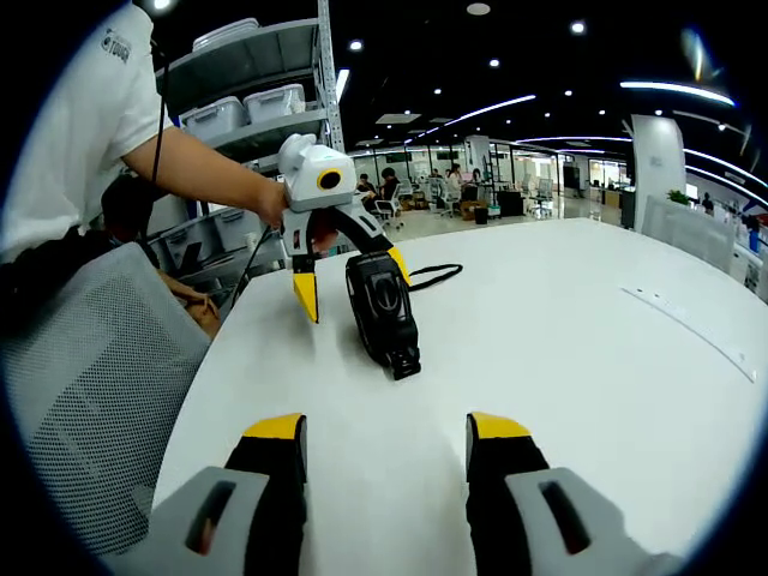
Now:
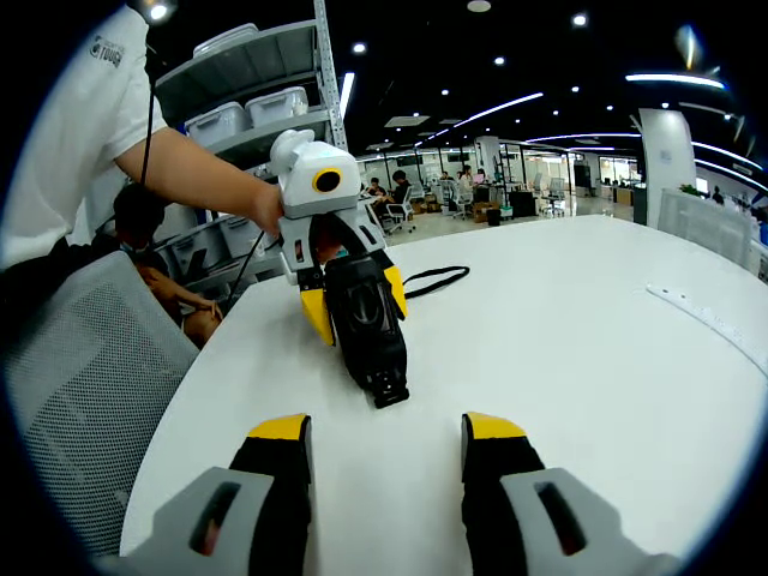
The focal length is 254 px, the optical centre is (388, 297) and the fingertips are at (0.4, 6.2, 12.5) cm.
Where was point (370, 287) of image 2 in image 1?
[390, 280]
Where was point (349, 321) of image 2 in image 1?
[373, 307]
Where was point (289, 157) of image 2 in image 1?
[296, 159]
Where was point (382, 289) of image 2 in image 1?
[399, 282]
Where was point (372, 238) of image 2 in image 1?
[372, 225]
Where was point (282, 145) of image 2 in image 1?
[290, 148]
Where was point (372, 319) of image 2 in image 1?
[392, 306]
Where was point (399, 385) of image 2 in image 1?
[413, 360]
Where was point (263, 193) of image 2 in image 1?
[267, 189]
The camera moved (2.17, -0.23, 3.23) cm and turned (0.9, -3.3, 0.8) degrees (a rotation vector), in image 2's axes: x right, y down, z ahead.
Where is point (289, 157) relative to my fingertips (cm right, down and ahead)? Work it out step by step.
In image 1: (296, 159)
Lens distortion: too large to triangulate
Depth by eye ≈ 19.1 cm
Right of the camera ≈ -8.9 cm
Down from the camera ≈ -12.5 cm
Offset = (right, down, depth) - fingertips = (-8.9, -12.5, 19.1) - (0.4, 6.2, 12.5) = (-9.3, -18.7, 6.6) cm
Would closing now pinch that exact spot? no
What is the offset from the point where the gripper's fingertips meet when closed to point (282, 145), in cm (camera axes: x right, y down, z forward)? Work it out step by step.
In image 1: (290, 148)
Lens distortion: too large to triangulate
Depth by eye ≈ 18.5 cm
Right of the camera ≈ -9.6 cm
Down from the camera ≈ -13.7 cm
Offset = (right, down, depth) - fingertips = (-9.6, -13.7, 18.5) - (0.4, 6.2, 12.5) = (-10.0, -19.9, 6.0) cm
Would closing now pinch that exact spot? no
